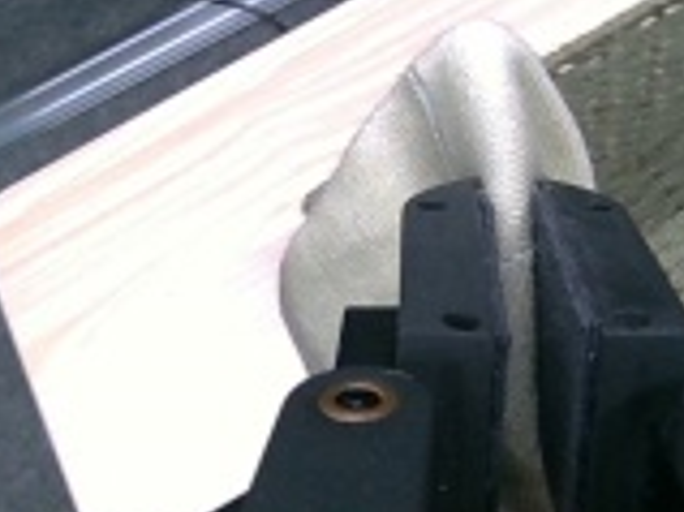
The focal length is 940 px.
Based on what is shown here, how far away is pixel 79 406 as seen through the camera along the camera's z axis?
488 mm

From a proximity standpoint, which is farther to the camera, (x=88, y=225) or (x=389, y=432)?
(x=88, y=225)

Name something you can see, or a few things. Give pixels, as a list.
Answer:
- beige sock (479, 122)

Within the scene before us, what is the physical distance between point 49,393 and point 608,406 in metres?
0.450

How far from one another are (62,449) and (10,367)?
83.2cm

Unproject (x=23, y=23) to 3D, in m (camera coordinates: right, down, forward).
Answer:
(-0.497, -0.366, 1.537)

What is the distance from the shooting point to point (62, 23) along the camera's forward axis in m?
1.518

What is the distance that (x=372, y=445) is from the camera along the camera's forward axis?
0.231ft

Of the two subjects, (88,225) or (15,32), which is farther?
(15,32)

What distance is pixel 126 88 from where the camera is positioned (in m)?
1.423

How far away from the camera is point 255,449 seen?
455 mm

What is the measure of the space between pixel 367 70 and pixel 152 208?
142 mm

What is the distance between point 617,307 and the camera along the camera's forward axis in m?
0.085

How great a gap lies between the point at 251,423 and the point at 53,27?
121.5 centimetres

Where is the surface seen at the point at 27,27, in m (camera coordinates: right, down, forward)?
(-0.489, -0.359, 1.532)

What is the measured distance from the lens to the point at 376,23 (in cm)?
54.4

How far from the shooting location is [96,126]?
4.573 feet

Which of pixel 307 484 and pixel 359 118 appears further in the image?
pixel 359 118
